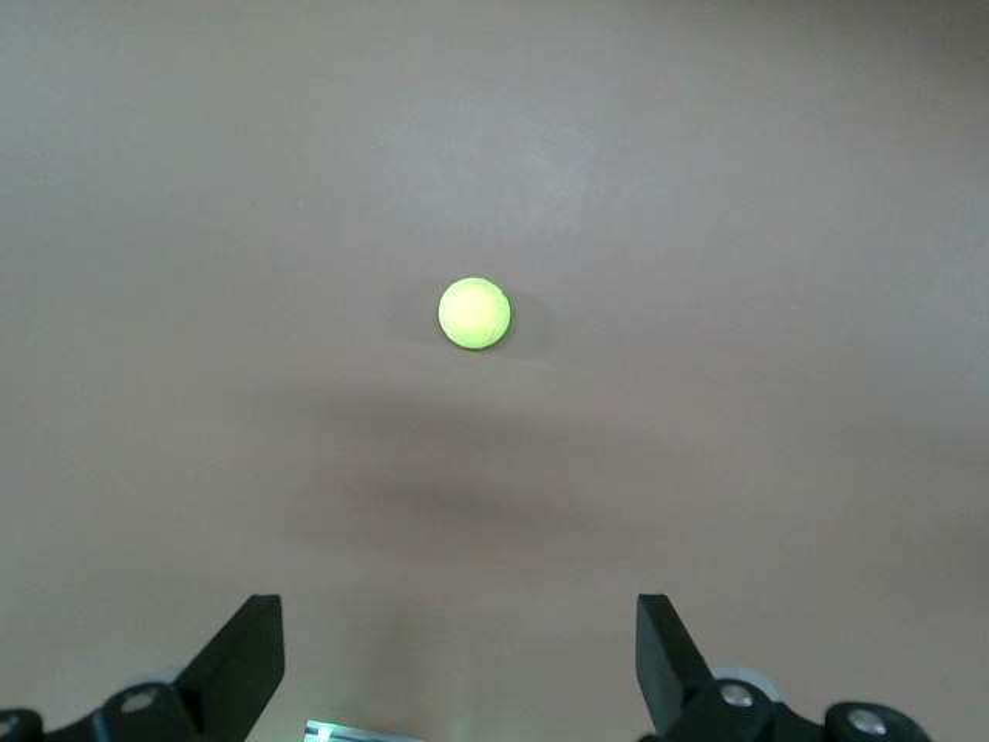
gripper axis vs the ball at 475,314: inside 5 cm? Nope.
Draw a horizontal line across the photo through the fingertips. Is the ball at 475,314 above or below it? Above.
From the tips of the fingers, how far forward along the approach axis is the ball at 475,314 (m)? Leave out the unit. 0.392
